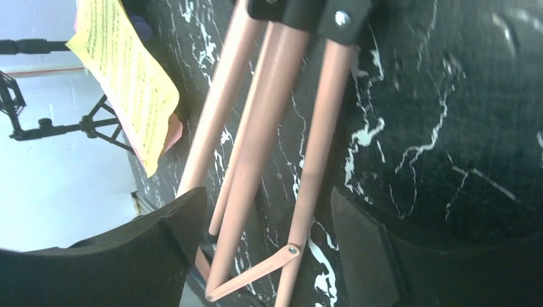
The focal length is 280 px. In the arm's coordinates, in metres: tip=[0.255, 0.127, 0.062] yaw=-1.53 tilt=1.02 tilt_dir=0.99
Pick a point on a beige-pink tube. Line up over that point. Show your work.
Beige-pink tube: at (246, 27)
Where the gripper would land: (310, 176)
Offset right in the picture ≈ -0.002 m
Offset up in the picture ≈ 0.080 m
Picture right, in the arm's axes = (cos(yaw), sin(yaw)) = (cos(-1.53), sin(-1.53)) = (0.041, -0.999)
Picture up, in the arm's axes = (-sin(yaw), cos(yaw)) = (0.999, 0.041)
Move = offset right * picture right + offset up * picture up = -0.002 * (0.041, -0.999) + 0.080 * (0.999, 0.041) = (0.080, 0.005) m
Goal = tip + move = (0.255, 0.127) + (0.080, 0.005) = (0.335, 0.132) m
Distance to move = sqrt(0.080^2 + 0.005^2) = 0.080 m
Lined up to begin with (within 0.02 m)? 0.080 >= 0.02, so no
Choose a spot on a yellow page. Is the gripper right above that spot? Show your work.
Yellow page: at (140, 89)
Where the gripper would land: (310, 176)
Offset right in the picture ≈ -0.310 m
Offset up in the picture ≈ 0.024 m
Picture right, in the arm's axes = (cos(yaw), sin(yaw)) = (cos(-1.53), sin(-1.53)) = (0.041, -0.999)
Picture up, in the arm's axes = (-sin(yaw), cos(yaw)) = (0.999, 0.041)
Move = offset right * picture right + offset up * picture up = -0.310 * (0.041, -0.999) + 0.024 * (0.999, 0.041) = (0.011, 0.311) m
Goal = tip + move = (0.255, 0.127) + (0.011, 0.311) = (0.266, 0.438) m
Distance to move = sqrt(0.011^2 + 0.311^2) = 0.311 m
Lined up (within 0.02 m)? 0.311 >= 0.02, so no
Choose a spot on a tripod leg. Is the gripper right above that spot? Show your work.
Tripod leg: at (338, 52)
Where the gripper would land: (310, 176)
Offset right in the picture ≈ 0.020 m
Offset up in the picture ≈ 0.070 m
Picture right, in the arm's axes = (cos(yaw), sin(yaw)) = (cos(-1.53), sin(-1.53)) = (0.041, -0.999)
Picture up, in the arm's axes = (-sin(yaw), cos(yaw)) = (0.999, 0.041)
Move = offset right * picture right + offset up * picture up = 0.020 * (0.041, -0.999) + 0.070 * (0.999, 0.041) = (0.071, -0.017) m
Goal = tip + move = (0.255, 0.127) + (0.071, -0.017) = (0.326, 0.110) m
Distance to move = sqrt(0.071^2 + (-0.017)^2) = 0.073 m
Lined up (within 0.02 m)? 0.073 >= 0.02, so no
